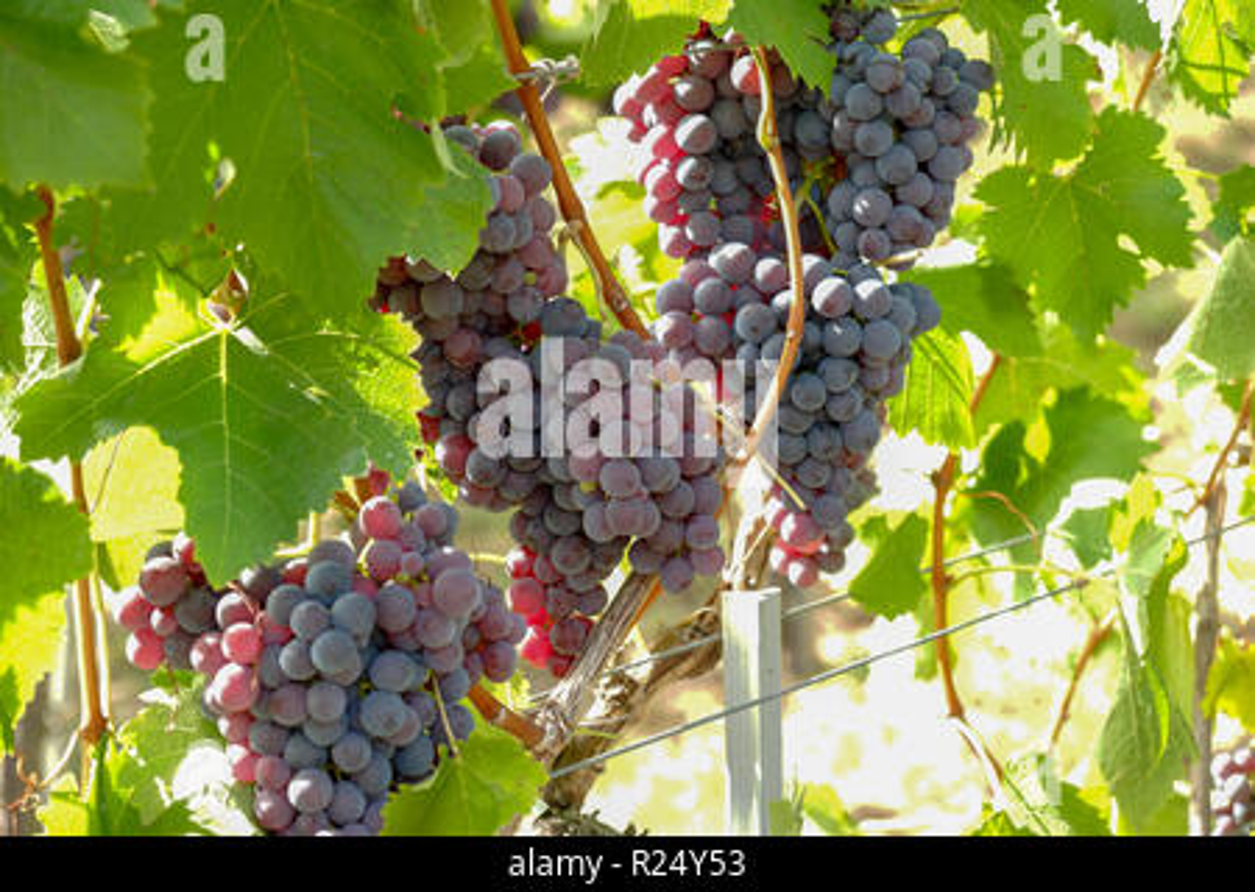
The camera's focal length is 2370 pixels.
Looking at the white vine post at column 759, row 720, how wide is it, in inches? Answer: 0.9 inches
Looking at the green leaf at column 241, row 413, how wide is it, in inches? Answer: 6.0 inches
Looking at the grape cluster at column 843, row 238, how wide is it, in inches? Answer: 4.9 inches
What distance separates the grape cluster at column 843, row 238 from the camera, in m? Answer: 1.085 meters
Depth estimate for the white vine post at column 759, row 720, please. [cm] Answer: 107.8 centimeters
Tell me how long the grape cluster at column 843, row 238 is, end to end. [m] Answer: 0.263 meters
